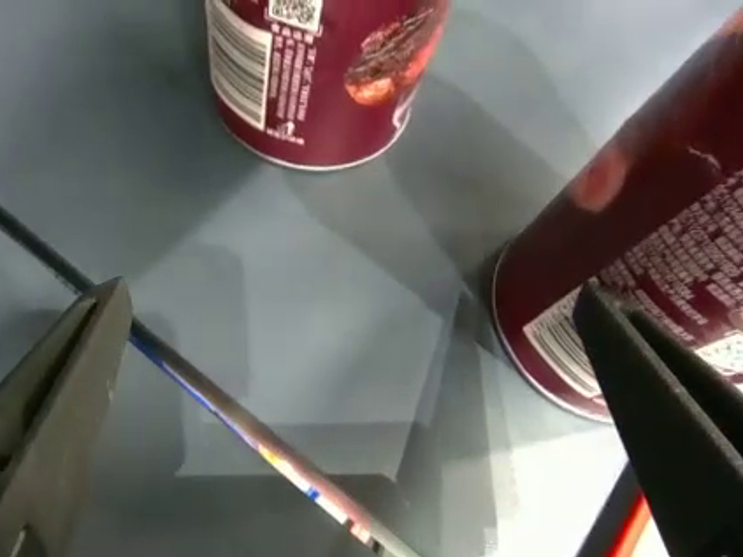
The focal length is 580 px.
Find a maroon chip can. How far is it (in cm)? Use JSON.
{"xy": [317, 60], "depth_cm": 14.0}
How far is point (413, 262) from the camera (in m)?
0.177
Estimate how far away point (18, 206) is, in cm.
17.2
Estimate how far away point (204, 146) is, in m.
0.185
